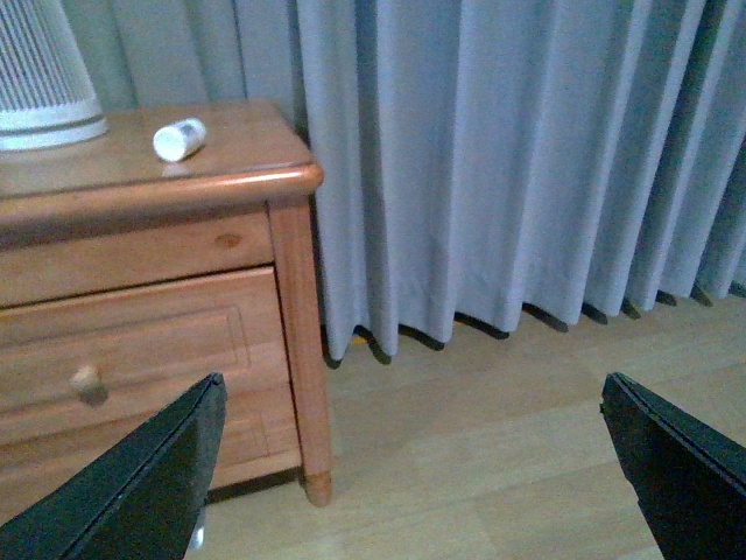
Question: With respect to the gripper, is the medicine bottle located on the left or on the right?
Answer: Left

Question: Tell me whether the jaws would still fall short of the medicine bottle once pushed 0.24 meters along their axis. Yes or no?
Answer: Yes

